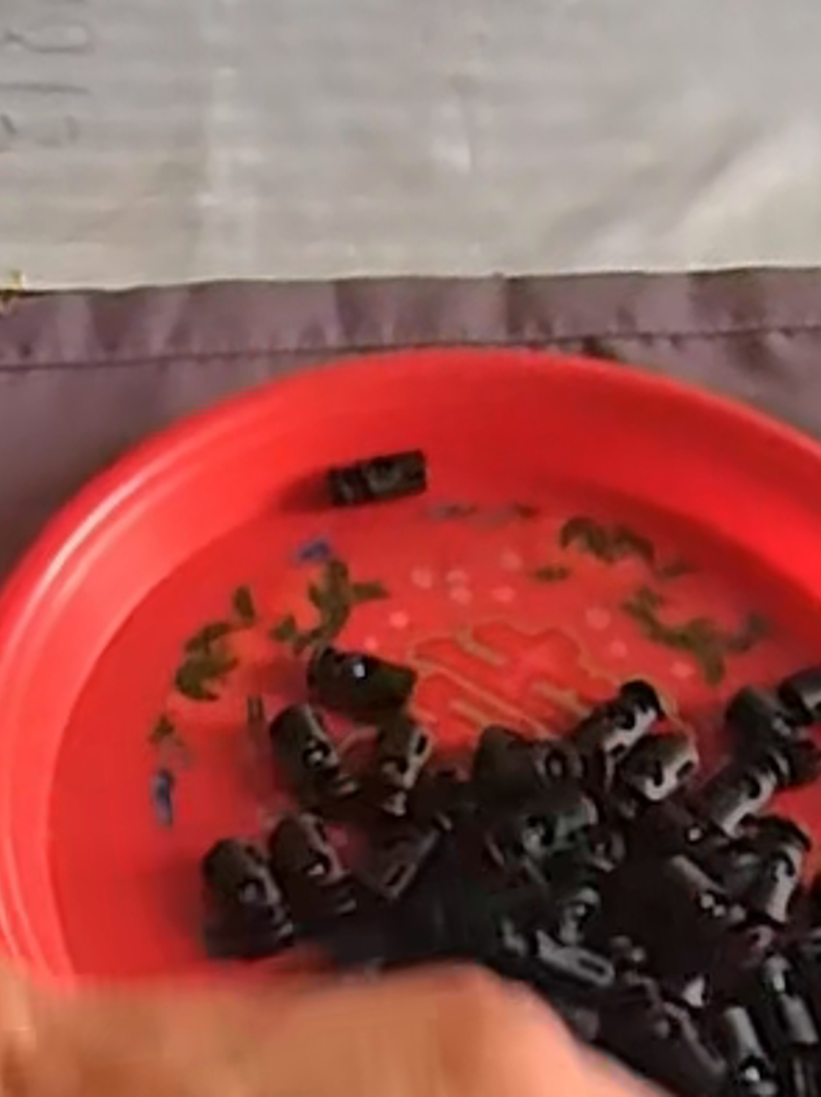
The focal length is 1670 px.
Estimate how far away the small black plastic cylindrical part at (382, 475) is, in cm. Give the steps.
Endpoints: (325, 490), (427, 469)
True size: about 2.9 cm
Apparent size = sqrt((427 - 325)^2 + (490 - 469)^2) = 104 px
Distance = focal length * true size / apparent size = 1670 * 2.9 / 104 = 46.6 cm
